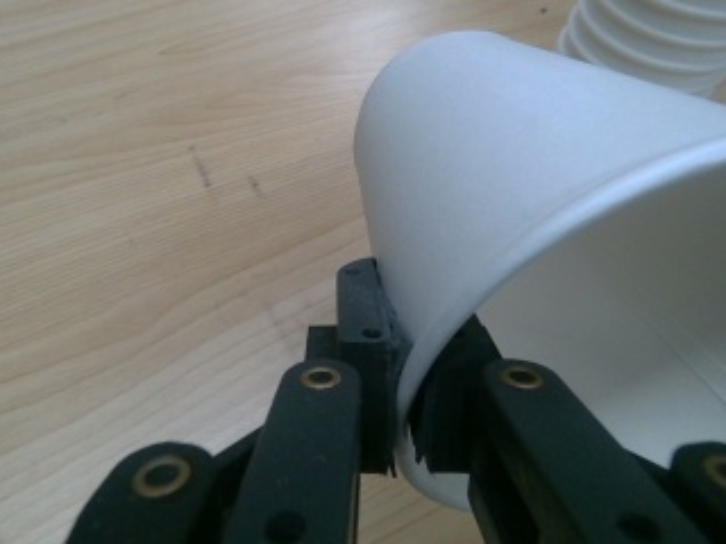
Operator: Which has the lower depth value, the surface at (x=268, y=368) or the surface at (x=454, y=415)?
Robot: the surface at (x=454, y=415)
Operator: What's the z-distance of the surface at (x=380, y=234) from the camera?
Robot: roughly 11.4 cm
Operator: Work out how far the surface at (x=321, y=198) is from the camera's viewpoint.
Robot: roughly 24.1 cm
Operator: Give me the range from the camera to the surface at (x=94, y=468).
Robot: roughly 17.3 cm
Operator: From where the camera is, is the surface at (x=289, y=488) the more distant one compared to the surface at (x=391, y=366)? Write 1 for yes and 0 for no.
Robot: 0
